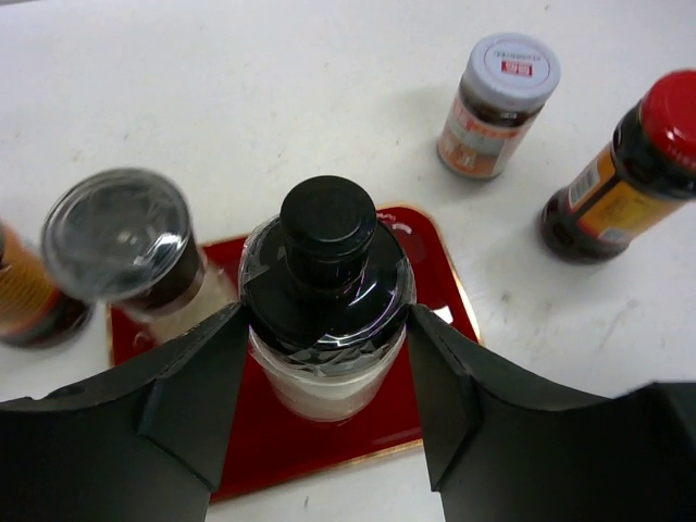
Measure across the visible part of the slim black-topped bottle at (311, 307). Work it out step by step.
Real size ≈ 5.9 cm
Opposite edges: (251, 343), (403, 254)
Size in the image = √((403 − 251)² + (343 − 254)²) = 176 px
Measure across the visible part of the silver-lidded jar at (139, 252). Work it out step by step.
Real size ≈ 5.6 cm
Opposite edges: (68, 292), (191, 225)
Size in the image = √((191 − 68)² + (292 − 225)²) = 140 px
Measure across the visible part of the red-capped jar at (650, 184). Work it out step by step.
Real size ≈ 5.4 cm
Opposite edges: (607, 145), (677, 208)
Size in the image = √((677 − 607)² + (208 − 145)²) = 94 px
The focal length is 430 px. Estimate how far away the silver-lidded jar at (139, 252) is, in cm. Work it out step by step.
Depth = focal length × real size ÷ size in the image = 430 × 5.6 ÷ 140 = 17.2 cm
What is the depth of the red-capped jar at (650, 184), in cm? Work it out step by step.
Depth = focal length × real size ÷ size in the image = 430 × 5.4 ÷ 94 = 24.7 cm
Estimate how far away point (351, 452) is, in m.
0.270
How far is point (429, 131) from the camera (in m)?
0.378
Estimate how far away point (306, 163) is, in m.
0.360
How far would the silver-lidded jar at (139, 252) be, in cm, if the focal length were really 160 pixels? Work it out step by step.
Depth = focal length × real size ÷ size in the image = 160 × 5.6 ÷ 140 = 6.4 cm
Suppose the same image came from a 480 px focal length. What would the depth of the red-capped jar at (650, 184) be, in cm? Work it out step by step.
Depth = focal length × real size ÷ size in the image = 480 × 5.4 ÷ 94 = 27.6 cm
